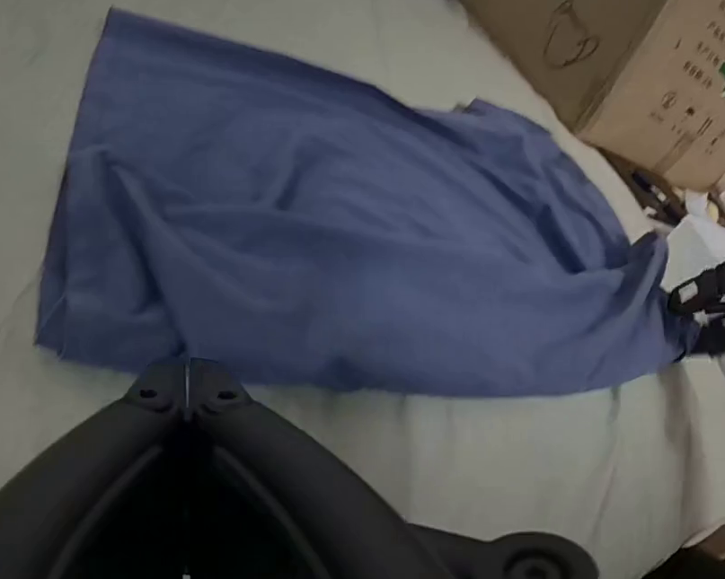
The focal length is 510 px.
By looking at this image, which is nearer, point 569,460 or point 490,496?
point 490,496

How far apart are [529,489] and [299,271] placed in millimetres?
207

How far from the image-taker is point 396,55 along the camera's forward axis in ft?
2.128

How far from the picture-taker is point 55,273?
23.0 centimetres

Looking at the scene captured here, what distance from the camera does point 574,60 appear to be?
2.687 feet

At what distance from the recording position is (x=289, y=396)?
10.41 inches

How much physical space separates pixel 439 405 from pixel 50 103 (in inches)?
13.19

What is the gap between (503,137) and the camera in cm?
54.3

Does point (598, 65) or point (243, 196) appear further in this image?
point (598, 65)

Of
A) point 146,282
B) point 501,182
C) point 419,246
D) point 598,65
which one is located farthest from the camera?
point 598,65

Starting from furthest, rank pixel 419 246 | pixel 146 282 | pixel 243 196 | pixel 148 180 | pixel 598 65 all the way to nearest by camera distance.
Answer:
pixel 598 65
pixel 419 246
pixel 243 196
pixel 148 180
pixel 146 282

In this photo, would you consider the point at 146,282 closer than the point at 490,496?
Yes

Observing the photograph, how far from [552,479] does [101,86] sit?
1.425ft

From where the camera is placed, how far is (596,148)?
2.767 feet

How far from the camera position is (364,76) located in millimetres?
555

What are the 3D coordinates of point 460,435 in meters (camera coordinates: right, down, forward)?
(0.063, 0.090, 0.313)

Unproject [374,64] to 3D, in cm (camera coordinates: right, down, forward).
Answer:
(2.4, -27.1, 59.2)

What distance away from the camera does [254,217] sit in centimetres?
31.9

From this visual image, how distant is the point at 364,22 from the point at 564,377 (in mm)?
561

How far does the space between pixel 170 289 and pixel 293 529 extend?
8.51 inches

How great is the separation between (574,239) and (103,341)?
0.446 meters

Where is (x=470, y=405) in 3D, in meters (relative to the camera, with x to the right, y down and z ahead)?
(0.071, 0.076, 0.332)

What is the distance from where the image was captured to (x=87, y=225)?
0.254 meters
